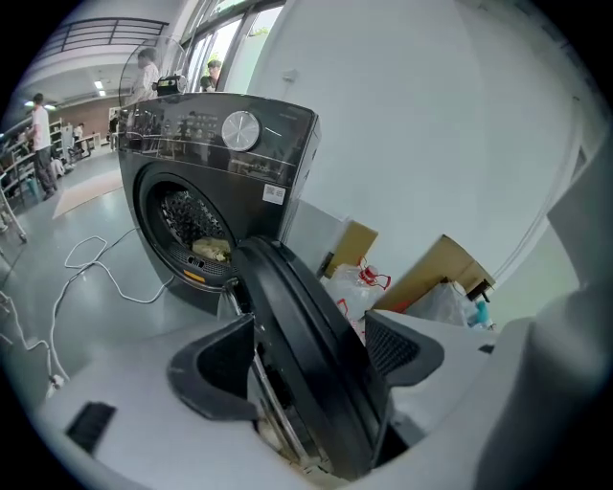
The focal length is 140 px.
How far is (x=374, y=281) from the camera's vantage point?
662mm

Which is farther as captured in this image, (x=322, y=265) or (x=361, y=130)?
(x=322, y=265)

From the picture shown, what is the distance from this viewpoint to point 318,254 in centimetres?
93.0

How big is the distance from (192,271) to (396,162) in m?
1.116

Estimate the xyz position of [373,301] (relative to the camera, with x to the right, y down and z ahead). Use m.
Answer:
(0.338, 0.306, 0.680)

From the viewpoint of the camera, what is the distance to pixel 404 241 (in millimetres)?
840

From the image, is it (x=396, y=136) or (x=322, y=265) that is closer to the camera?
(x=396, y=136)

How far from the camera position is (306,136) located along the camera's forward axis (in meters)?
0.205

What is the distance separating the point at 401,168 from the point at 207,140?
0.886 metres

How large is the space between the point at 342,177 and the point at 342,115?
1.262 feet

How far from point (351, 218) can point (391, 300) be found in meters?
0.768

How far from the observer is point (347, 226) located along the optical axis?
934 mm

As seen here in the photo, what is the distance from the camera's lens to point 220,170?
9.08 inches

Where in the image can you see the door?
[287, 288]

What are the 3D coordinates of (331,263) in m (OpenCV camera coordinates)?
(0.186, 0.160, 1.086)

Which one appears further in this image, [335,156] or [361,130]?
[335,156]

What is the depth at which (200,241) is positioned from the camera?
586 mm

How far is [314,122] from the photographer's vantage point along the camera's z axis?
19.5cm
